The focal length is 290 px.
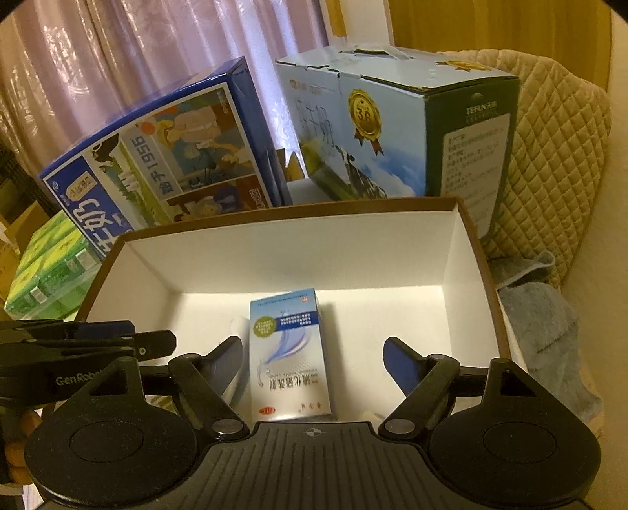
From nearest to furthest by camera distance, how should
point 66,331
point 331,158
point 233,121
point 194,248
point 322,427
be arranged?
point 322,427 < point 66,331 < point 233,121 < point 194,248 < point 331,158

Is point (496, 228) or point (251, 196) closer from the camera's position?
point (251, 196)

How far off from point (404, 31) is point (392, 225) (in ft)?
0.94

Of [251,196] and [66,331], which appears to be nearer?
[66,331]

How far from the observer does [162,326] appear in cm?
32.8

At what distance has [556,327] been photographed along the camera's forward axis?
389 mm

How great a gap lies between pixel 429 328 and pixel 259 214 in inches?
7.46

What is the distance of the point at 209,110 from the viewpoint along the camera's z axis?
0.22 meters

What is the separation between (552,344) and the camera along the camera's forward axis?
409 millimetres

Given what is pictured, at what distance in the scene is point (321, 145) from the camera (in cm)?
33.8

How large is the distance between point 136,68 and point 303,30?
2.308ft

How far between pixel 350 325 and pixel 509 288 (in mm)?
358

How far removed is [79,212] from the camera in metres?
0.28

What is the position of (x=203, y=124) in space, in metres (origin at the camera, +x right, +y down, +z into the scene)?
(-0.099, -0.132, 0.227)

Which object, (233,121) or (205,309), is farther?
(205,309)

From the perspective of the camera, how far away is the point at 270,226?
24.5 centimetres

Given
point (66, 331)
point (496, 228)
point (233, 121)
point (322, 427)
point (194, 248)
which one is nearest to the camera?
point (322, 427)

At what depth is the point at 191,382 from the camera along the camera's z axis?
7.6 centimetres

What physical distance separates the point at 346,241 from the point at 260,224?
0.07 metres

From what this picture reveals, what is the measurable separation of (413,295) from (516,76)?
0.24m

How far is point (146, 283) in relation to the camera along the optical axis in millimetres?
314

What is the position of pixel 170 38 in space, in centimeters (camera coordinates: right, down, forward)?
(-57.2, -93.5, 78.7)

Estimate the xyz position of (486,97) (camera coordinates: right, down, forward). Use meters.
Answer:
(0.128, -0.130, 0.162)
